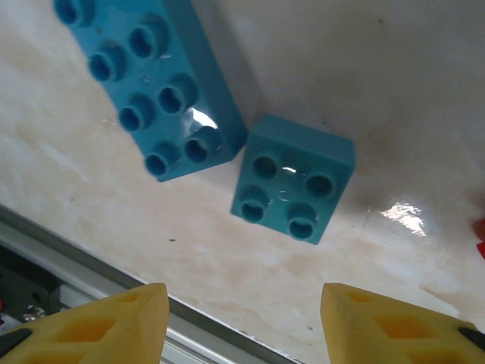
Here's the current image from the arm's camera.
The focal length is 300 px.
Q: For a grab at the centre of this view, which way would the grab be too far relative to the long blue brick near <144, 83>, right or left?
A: right
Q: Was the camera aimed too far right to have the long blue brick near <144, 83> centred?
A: yes
